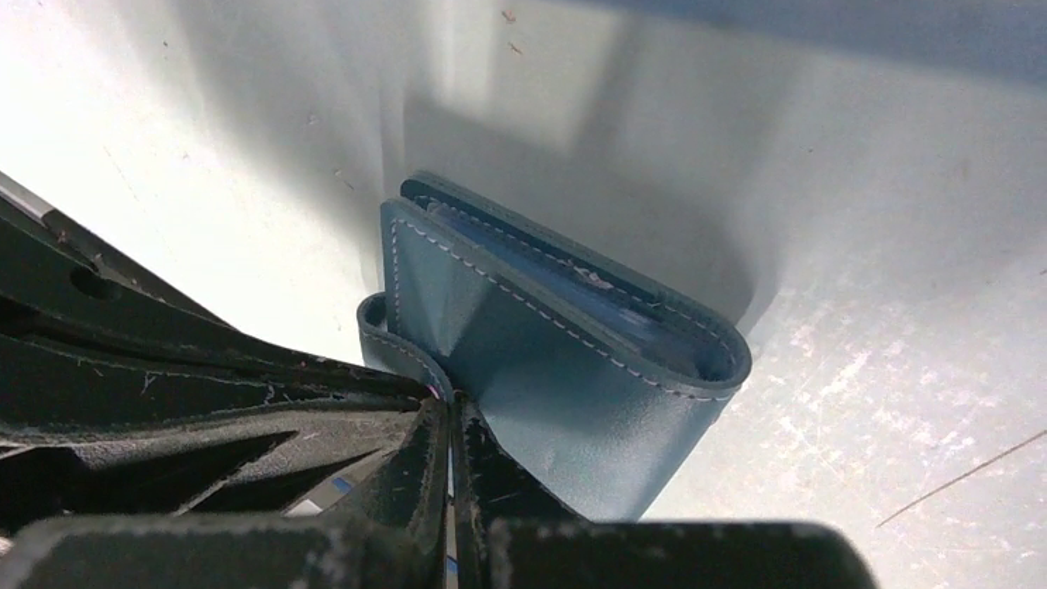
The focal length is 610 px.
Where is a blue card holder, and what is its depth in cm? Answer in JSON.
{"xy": [601, 365], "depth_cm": 10.6}
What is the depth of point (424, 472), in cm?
9.5
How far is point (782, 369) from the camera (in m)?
0.11
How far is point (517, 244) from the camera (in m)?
0.12
